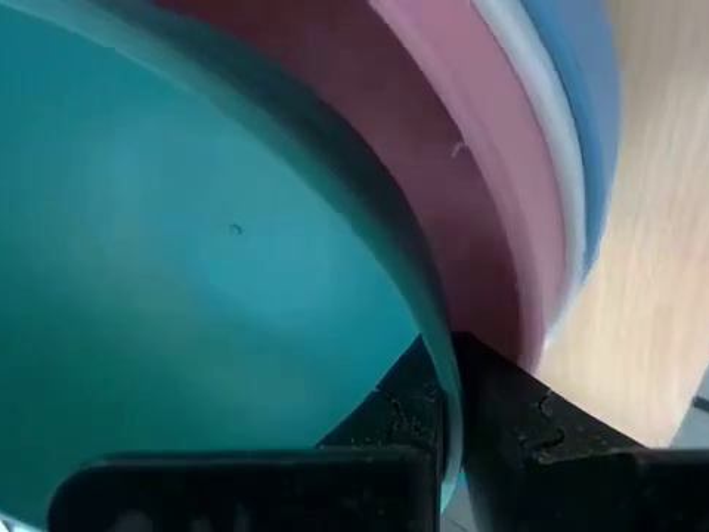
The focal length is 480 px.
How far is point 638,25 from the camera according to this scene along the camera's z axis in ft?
0.446

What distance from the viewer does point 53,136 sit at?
129 mm

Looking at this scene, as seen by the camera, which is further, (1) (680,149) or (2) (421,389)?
(1) (680,149)

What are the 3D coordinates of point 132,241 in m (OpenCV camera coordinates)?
(-0.066, -0.007, 0.151)

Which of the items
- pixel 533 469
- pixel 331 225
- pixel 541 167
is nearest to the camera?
pixel 533 469

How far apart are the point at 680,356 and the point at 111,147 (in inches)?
9.47

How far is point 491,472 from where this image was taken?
0.233ft

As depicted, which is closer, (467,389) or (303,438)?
(467,389)

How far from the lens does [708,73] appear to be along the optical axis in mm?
131

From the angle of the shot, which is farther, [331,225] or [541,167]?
[331,225]

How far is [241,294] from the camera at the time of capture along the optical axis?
6.08 inches

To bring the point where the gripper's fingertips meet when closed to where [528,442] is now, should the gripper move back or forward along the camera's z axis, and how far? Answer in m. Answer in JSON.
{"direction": "back", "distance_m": 0.050}

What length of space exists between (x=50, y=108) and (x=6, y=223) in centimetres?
3.8

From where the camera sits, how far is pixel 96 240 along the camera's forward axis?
0.149 metres

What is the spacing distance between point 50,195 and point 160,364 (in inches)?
2.31

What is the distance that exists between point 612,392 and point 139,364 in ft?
0.779

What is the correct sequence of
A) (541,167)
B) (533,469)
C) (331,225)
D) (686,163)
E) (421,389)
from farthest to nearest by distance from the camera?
(686,163)
(331,225)
(541,167)
(421,389)
(533,469)

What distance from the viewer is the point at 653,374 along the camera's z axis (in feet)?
0.744

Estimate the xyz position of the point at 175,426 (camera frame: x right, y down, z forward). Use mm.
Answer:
(-56, 51, 156)

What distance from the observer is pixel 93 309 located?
15.7 cm

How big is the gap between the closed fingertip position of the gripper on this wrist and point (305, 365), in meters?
0.057

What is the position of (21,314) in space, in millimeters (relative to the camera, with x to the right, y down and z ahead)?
(-98, 14, 152)

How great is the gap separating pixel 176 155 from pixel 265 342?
0.061m

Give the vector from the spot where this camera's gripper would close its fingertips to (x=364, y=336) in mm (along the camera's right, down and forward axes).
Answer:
(-18, -1, 26)

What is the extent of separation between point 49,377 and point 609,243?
0.211 m

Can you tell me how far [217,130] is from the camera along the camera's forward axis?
122 millimetres

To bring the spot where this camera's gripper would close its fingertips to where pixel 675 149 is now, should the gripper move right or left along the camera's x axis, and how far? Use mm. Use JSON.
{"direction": "right", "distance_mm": 88}
